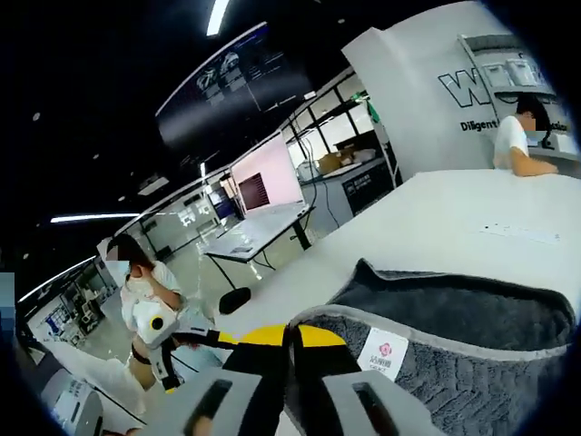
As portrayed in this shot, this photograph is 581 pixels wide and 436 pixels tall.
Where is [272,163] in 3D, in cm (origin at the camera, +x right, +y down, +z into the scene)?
(-6.1, -22.0, 57.1)

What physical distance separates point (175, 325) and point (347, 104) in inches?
158.78

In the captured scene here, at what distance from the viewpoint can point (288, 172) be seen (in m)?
0.548

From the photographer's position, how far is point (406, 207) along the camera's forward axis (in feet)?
1.857

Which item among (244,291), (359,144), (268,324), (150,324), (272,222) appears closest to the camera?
(150,324)

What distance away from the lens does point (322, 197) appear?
2421 millimetres

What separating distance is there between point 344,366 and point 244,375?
42 mm

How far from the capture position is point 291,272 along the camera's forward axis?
0.516m

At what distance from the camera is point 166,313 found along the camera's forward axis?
9.21 inches

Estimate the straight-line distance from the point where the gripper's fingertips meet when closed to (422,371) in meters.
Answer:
0.159

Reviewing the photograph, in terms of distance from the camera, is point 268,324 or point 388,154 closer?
point 268,324

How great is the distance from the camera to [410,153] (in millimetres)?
2049

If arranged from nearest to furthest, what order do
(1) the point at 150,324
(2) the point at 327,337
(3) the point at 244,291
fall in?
(2) the point at 327,337 → (1) the point at 150,324 → (3) the point at 244,291

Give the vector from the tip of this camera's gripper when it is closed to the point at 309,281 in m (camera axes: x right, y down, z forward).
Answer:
(0.029, 0.059, 0.317)

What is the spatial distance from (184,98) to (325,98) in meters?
3.849

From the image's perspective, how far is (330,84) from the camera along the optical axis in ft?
9.663

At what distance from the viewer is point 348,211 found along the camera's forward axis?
2.190 metres

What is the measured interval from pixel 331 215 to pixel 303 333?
2.442m

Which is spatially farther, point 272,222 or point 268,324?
point 272,222

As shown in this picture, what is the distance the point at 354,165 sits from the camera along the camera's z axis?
6.997 ft

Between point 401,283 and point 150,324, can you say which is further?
point 401,283

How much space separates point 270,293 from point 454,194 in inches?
26.73

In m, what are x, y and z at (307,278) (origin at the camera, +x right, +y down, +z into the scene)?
(0.037, 0.112, 0.461)

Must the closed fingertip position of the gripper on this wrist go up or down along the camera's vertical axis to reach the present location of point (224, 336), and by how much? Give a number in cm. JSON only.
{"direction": "down", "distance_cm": 11.5}

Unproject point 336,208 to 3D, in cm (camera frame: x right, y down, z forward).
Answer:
(54.8, -30.4, 232.6)

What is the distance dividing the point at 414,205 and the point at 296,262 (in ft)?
1.448

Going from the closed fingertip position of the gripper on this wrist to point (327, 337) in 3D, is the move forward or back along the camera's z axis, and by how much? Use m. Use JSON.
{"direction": "back", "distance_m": 0.036}
